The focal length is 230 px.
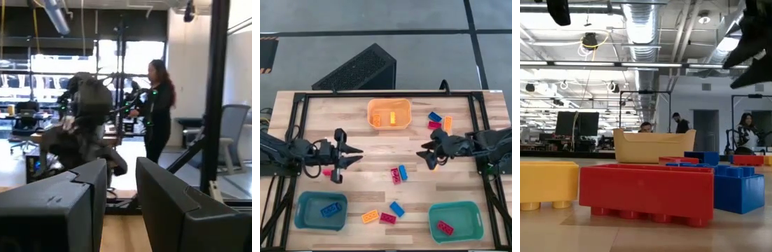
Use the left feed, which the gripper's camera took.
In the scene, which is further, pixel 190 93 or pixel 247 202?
pixel 190 93

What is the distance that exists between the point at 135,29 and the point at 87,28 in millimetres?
1009

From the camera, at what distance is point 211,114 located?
2.156 feet

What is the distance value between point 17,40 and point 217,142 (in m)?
4.563

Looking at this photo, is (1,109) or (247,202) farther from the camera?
(1,109)

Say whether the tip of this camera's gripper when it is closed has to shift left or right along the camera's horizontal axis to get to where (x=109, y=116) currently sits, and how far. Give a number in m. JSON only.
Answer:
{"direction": "left", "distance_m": 0.029}

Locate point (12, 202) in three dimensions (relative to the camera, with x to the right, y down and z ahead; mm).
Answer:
(-25, 17, 47)

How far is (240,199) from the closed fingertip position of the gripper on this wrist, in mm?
799

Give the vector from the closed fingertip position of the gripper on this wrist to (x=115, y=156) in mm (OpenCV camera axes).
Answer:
(-15, 27, 240)

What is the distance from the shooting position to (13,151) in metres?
4.070

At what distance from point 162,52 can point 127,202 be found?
444.8 centimetres

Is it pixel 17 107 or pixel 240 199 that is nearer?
pixel 240 199

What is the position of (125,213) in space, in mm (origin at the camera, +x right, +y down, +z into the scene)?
(-3, 258, 667)

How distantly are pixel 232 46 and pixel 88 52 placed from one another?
269.4cm

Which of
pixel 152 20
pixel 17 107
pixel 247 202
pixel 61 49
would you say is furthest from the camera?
pixel 152 20

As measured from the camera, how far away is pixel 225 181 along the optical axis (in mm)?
3279

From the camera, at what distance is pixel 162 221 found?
72mm

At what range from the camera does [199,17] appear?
464.9 cm

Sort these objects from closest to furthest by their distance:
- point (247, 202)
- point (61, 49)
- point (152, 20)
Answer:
point (247, 202)
point (61, 49)
point (152, 20)

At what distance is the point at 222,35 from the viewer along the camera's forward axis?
2.078ft

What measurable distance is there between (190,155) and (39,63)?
4262mm

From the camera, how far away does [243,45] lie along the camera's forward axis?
427.5 cm

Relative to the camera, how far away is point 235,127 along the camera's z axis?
250.9cm

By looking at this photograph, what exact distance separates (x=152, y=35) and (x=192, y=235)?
5.096 metres

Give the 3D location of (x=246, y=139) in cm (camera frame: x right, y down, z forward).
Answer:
(194.8, 22.5, 394.8)

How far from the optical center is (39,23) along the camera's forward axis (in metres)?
4.248

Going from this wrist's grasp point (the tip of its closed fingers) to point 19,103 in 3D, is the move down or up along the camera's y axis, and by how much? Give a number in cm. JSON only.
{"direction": "up", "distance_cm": 40.3}
